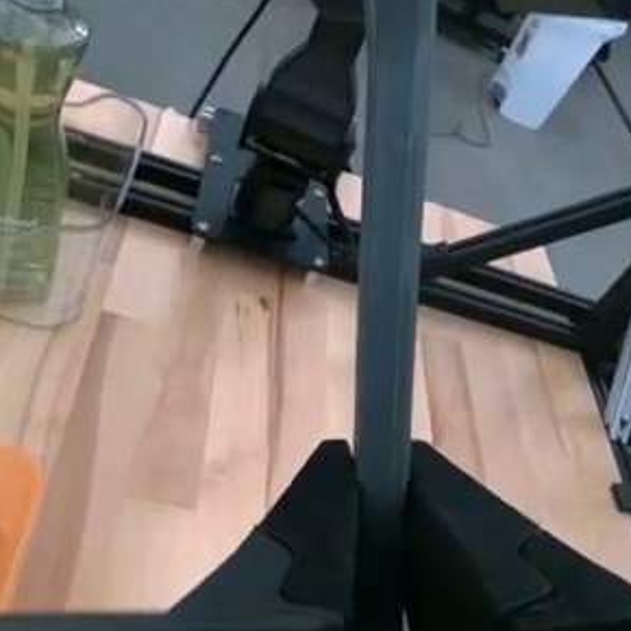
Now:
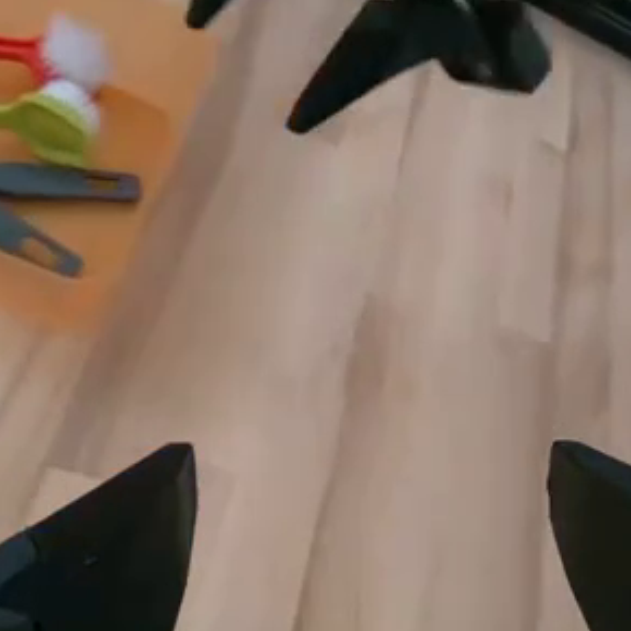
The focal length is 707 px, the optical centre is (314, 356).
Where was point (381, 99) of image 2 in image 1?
[237, 436]
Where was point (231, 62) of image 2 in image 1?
[72, 438]
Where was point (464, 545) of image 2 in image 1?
out of view
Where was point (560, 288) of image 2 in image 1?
hidden
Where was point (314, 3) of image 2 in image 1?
[155, 344]
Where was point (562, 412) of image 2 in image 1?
out of view
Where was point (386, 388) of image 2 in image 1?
out of view
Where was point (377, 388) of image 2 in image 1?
out of view
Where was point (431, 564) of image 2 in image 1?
out of view
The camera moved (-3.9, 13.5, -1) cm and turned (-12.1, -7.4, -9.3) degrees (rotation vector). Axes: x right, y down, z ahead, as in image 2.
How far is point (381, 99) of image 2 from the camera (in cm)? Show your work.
In image 1: (237, 436)
Lens distortion: small
With the camera's turn undone = (237, 436) rotated by (12.1, 7.4, 9.3) degrees = (329, 281)
Shift in y = 281 - 99 = 182 px
Pixels from centre = 281 - 356 = -75 px
Depth = (focal length * move down - pixels from centre * move ahead) / shift = (707 * 13.5 - (-75) * (-1)) / 182 = (9544.5 - 75) / 182 = 9469.5 / 182 = 52.0 cm
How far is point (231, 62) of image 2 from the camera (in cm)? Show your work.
In image 1: (72, 438)
Lens distortion: small
With the camera's turn undone = (72, 438) rotated by (12.1, 7.4, 9.3) degrees = (172, 257)
Shift in y = 257 - 62 = 195 px
Pixels from centre = 257 - 356 = -99 px
Depth = (focal length * move down - pixels from centre * move ahead) / shift = (707 * 13.5 - (-99) * (-1)) / 195 = (9544.5 - 99) / 195 = 9445.5 / 195 = 48.4 cm
